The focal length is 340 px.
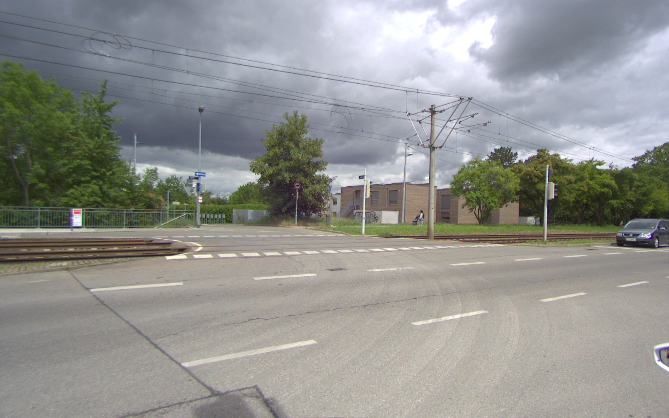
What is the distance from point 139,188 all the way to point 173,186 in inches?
1969

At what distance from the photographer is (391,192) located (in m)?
51.0

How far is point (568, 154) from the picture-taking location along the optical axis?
3775 cm

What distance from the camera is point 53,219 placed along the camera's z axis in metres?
22.3

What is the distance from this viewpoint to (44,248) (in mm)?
10115

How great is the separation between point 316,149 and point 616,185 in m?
42.4

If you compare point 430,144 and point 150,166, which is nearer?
point 430,144

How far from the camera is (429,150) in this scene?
1962cm

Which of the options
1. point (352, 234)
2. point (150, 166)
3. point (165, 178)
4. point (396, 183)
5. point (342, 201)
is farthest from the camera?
point (165, 178)

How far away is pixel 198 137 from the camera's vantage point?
2438 centimetres

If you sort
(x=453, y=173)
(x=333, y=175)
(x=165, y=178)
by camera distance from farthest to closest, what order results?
(x=165, y=178)
(x=453, y=173)
(x=333, y=175)

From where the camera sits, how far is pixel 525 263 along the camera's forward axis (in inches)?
411

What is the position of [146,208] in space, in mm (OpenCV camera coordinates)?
(-12637, -180, 22749)

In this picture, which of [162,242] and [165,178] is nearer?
[162,242]

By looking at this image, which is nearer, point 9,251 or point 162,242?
point 9,251

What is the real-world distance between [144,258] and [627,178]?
184 ft

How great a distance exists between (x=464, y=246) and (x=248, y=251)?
8.86 meters

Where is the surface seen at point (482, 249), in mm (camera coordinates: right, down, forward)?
(5724, 1454, 13501)

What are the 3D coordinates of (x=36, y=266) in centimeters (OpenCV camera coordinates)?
(-660, 116, 753)

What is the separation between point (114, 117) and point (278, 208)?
14.1 m

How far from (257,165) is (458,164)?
2085 centimetres

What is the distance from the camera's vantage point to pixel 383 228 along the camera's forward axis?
2385 cm

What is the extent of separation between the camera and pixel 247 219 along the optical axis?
32.5 meters
